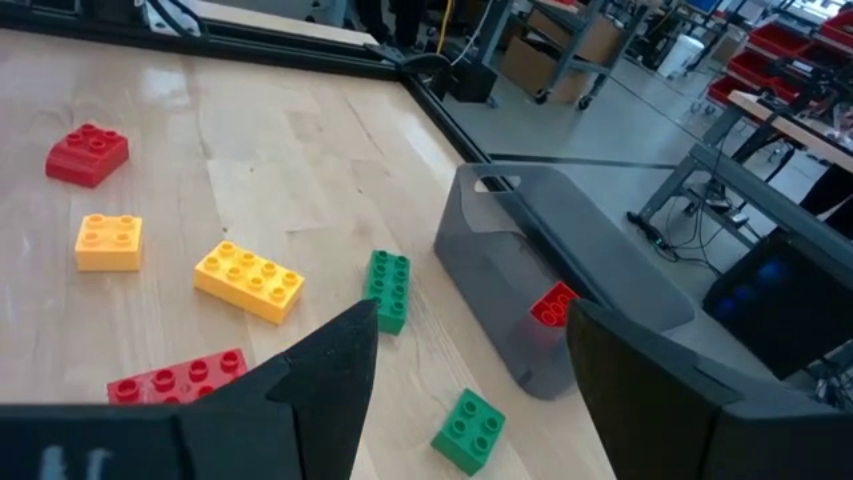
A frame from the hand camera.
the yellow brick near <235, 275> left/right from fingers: 136 millimeters to the left
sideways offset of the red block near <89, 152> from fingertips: 259 millimeters to the left
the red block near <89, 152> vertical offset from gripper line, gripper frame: 7 millimeters up
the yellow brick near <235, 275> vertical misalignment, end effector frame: 62 millimeters down
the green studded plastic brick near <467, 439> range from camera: 257 millimeters
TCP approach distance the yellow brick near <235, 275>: 158 millimeters
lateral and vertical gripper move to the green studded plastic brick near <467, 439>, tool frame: 12 millimeters to the right and 144 millimeters down
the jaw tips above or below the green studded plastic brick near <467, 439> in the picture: above
